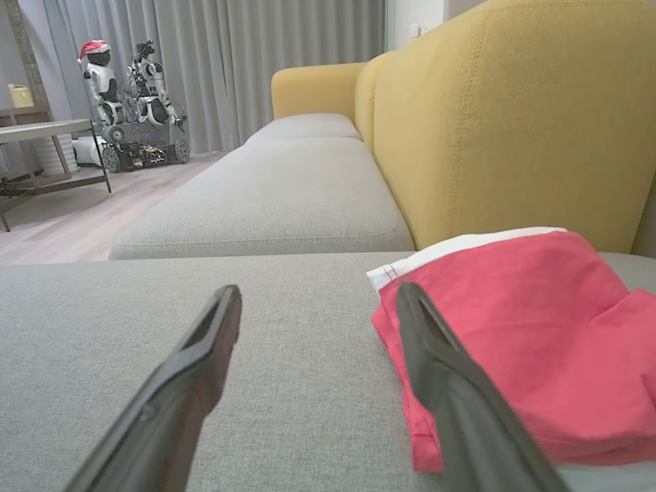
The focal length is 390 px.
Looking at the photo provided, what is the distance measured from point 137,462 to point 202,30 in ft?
13.321

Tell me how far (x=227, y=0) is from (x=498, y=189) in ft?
11.964

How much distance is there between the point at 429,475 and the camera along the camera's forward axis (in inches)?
7.84

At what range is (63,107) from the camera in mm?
3431

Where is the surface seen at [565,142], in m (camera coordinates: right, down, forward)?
(0.313, -0.136, 0.524)

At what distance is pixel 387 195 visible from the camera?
0.837 meters

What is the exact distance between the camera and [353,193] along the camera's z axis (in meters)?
0.800

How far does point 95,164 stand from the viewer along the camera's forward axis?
327.7 cm

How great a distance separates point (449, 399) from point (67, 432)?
257mm

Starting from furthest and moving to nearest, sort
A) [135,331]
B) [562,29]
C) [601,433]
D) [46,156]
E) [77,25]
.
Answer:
1. [77,25]
2. [46,156]
3. [562,29]
4. [135,331]
5. [601,433]

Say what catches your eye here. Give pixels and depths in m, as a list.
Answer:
- low table (6,135): 1.756 m

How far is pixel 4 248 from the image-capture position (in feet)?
5.282

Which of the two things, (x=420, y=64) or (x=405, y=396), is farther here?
(x=420, y=64)

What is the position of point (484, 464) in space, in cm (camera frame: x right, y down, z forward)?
(2.6, 3.6, 6.2)

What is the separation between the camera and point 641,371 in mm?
170

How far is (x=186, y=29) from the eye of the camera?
344.6 cm

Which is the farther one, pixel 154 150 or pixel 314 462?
pixel 154 150

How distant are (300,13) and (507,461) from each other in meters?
3.925
